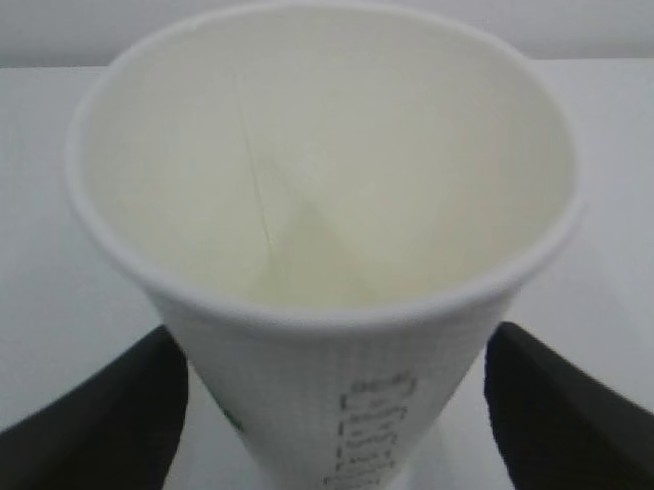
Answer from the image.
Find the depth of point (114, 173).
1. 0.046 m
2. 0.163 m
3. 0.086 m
3
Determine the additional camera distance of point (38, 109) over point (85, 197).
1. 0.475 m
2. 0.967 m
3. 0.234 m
3
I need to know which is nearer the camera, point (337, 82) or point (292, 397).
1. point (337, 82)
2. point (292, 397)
2
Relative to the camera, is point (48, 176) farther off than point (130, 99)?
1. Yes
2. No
1
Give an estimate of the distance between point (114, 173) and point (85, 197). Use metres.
0.015 m
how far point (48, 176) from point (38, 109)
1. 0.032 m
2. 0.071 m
2
